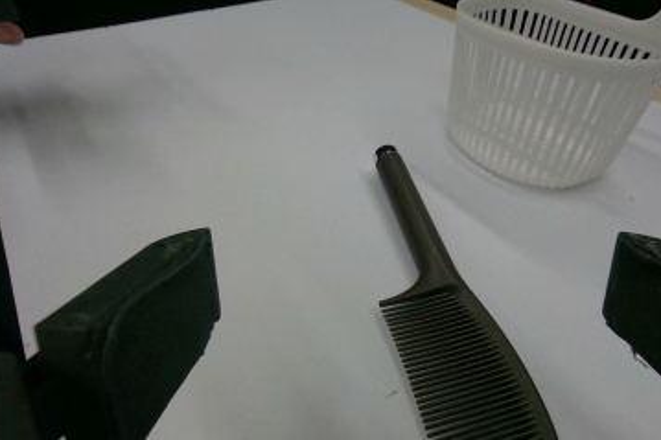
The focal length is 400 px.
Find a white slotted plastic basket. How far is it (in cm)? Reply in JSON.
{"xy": [556, 89], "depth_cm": 22.3}
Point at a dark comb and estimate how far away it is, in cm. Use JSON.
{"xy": [442, 310], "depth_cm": 19.2}
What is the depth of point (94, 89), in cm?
36.2
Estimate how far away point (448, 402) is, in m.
0.166
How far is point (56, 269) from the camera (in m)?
0.216
